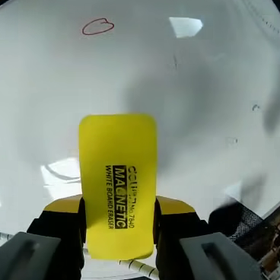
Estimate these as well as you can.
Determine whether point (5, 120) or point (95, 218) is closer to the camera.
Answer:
point (95, 218)
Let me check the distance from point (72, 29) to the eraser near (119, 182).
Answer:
8.1 in
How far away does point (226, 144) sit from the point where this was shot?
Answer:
8.4 in
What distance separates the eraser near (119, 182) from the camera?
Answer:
3.6 in
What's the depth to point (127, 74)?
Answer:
7.3 in
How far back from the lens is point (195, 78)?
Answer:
7.7 in
